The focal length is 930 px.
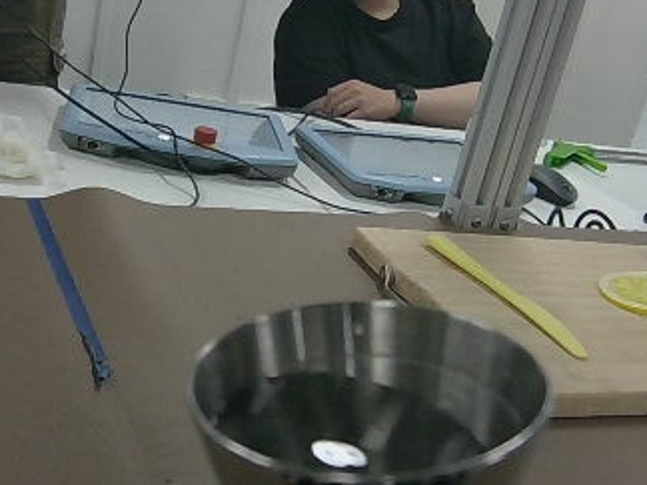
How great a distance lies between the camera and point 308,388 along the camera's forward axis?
177 millimetres

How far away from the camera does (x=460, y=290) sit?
0.656 m

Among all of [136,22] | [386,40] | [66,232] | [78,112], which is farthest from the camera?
[136,22]

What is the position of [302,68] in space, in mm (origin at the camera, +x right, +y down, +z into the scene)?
(-41, -336, 1779)

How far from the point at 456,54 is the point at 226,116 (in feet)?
2.407

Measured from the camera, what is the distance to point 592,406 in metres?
0.562

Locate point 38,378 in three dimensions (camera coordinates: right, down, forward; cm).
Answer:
(-14.5, 6.9, 47.2)

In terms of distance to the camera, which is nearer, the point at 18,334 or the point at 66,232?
the point at 18,334

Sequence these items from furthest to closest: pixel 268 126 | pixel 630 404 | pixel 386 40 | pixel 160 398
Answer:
pixel 386 40 > pixel 268 126 > pixel 630 404 > pixel 160 398

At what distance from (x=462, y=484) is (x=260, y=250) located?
21.77 inches

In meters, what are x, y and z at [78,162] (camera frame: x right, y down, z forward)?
(-0.284, -0.093, 1.066)

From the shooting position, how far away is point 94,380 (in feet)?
1.580

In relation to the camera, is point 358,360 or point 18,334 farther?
point 18,334

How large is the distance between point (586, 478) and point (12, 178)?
68.3 centimetres

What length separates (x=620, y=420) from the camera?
0.575 meters

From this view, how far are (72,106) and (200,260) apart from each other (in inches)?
23.51

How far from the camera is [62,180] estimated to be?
3.292ft

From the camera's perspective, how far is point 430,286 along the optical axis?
65.0 cm

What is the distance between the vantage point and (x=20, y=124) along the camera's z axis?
3.692 feet

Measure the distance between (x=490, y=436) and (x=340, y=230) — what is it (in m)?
0.596

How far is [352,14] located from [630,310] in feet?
4.041

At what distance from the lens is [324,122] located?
1.459 metres

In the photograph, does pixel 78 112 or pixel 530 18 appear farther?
pixel 78 112
